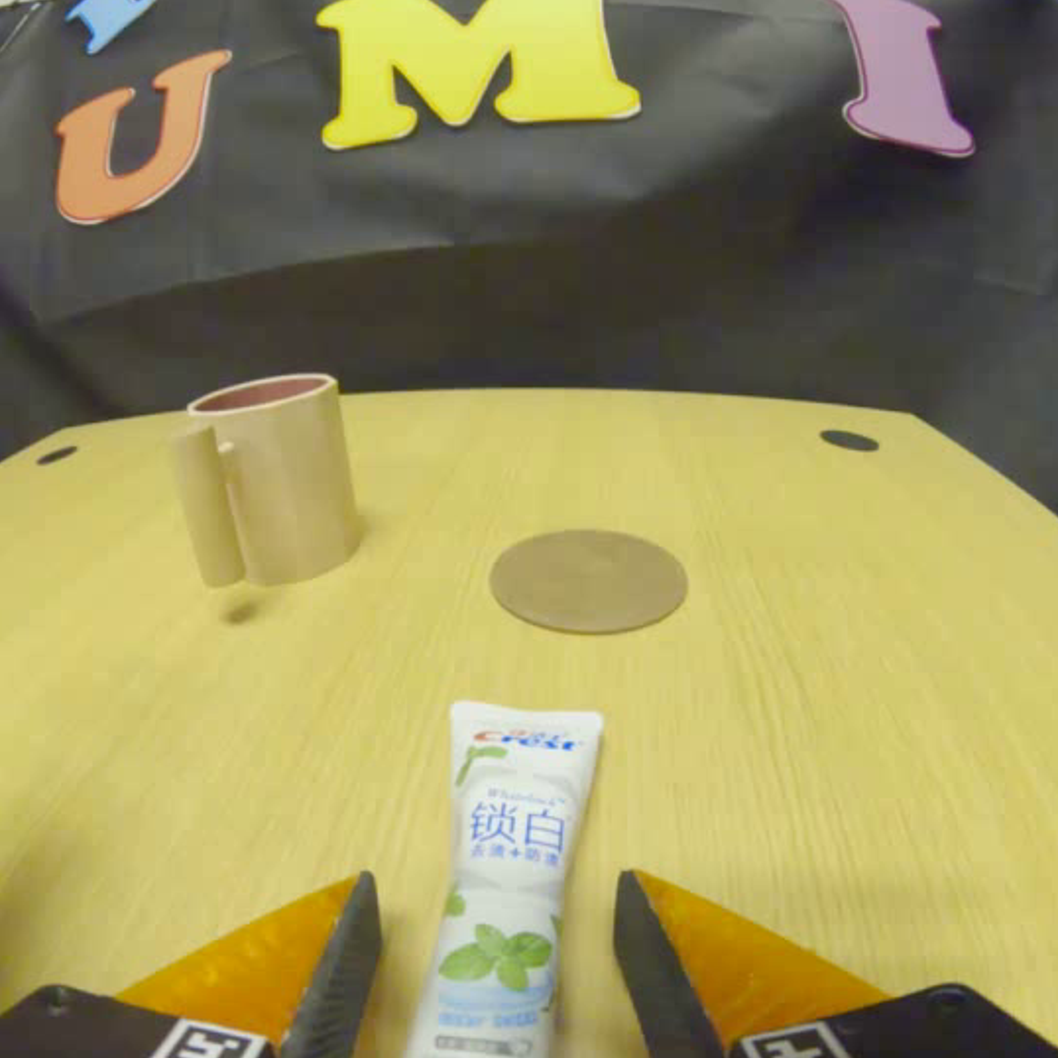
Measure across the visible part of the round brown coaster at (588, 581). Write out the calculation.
Actual span ≈ 9.2 cm
Edges: (490, 576), (687, 587)
Span in pixels = sqrt((687 - 490)^2 + (587 - 576)^2) = 197 px
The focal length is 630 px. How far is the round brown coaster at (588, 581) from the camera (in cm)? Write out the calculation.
Distance = focal length * actual span / span in pixels = 630 * 9.2 / 197 = 29.4 cm
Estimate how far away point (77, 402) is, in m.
0.707
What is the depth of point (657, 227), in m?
0.502
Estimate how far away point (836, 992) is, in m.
0.080
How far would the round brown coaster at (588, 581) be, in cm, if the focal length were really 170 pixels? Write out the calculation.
Distance = focal length * actual span / span in pixels = 170 * 9.2 / 197 = 7.9 cm
